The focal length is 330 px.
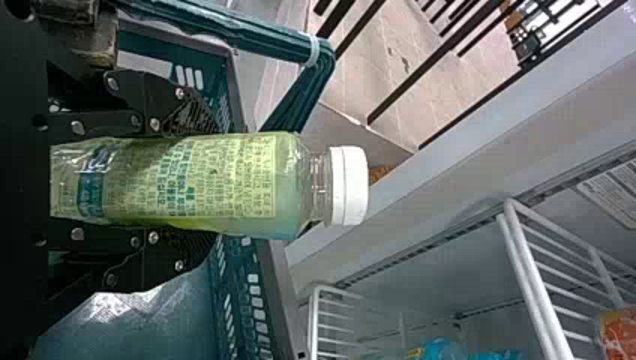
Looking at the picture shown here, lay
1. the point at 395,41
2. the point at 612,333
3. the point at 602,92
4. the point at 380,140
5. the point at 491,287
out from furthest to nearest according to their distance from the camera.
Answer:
the point at 395,41 > the point at 380,140 > the point at 491,287 > the point at 612,333 > the point at 602,92

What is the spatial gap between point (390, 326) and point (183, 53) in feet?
1.612

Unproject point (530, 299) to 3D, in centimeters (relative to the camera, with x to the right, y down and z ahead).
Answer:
(14.9, 8.7, 23.3)

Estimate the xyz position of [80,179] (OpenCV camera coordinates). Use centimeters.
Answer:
(-12.2, 0.0, 16.2)

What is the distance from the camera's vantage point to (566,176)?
27.0cm

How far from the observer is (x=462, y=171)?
27.0cm

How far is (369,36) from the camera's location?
161.8 cm

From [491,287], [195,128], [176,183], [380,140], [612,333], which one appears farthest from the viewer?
[380,140]

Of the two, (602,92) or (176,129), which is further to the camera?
(602,92)

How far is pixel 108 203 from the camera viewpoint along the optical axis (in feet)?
0.517

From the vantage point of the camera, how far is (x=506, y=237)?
263 mm

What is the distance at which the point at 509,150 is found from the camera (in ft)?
0.815

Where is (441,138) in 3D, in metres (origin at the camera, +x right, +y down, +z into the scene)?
(0.104, -0.035, 0.286)

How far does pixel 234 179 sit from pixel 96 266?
0.204 feet

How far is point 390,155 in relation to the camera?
1.292 meters

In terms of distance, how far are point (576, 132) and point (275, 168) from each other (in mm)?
222

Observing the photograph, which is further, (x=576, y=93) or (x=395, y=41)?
(x=395, y=41)

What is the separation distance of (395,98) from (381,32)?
786 mm

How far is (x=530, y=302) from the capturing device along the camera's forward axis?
0.763 feet

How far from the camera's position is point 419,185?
291 millimetres

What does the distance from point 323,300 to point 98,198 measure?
0.361 metres

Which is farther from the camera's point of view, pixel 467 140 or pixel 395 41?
pixel 395 41

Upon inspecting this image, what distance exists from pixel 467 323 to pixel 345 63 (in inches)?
41.48
